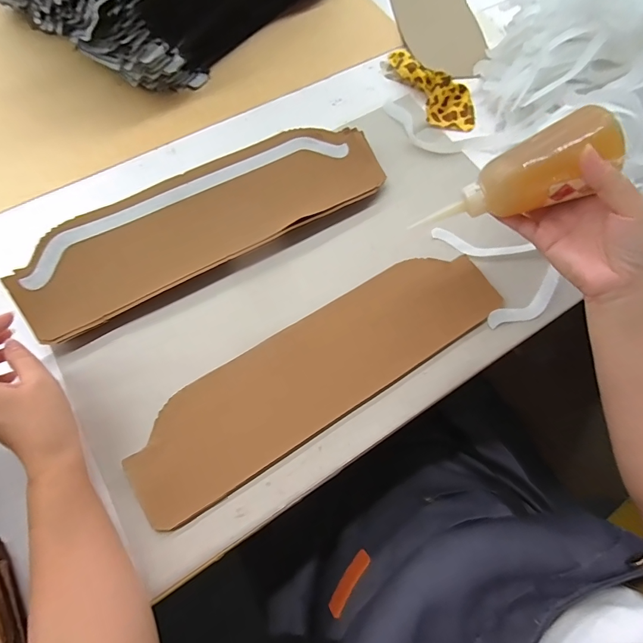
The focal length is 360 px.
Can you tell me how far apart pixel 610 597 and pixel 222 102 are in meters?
0.634

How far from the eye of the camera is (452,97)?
1.703 feet

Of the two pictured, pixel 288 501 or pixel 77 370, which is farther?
pixel 77 370

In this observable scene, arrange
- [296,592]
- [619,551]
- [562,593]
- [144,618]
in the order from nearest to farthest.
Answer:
[562,593] < [619,551] < [144,618] < [296,592]

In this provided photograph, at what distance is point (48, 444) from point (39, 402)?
0.114 feet

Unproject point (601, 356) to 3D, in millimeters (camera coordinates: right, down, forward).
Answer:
(257, 33, 335)

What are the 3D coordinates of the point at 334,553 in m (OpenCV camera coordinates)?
(0.015, 0.271, 0.424)

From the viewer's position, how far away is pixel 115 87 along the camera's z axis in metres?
0.503

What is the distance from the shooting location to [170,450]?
1.142ft

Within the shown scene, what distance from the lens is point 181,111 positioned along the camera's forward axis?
50.0cm

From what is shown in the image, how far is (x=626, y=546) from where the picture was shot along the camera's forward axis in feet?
0.807

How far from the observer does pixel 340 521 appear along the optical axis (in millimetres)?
435

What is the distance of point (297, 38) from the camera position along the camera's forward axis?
553 millimetres

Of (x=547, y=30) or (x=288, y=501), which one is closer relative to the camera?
(x=288, y=501)

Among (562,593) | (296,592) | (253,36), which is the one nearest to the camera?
(562,593)

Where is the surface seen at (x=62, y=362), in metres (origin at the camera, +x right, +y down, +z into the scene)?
(-0.267, 0.043, 0.376)

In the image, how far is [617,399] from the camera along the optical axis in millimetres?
340

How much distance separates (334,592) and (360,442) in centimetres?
17.8

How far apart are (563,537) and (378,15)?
72.4 cm

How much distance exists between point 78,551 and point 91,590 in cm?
3.0

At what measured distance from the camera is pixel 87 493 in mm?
303

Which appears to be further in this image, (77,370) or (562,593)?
(77,370)

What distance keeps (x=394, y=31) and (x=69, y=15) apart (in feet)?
1.457
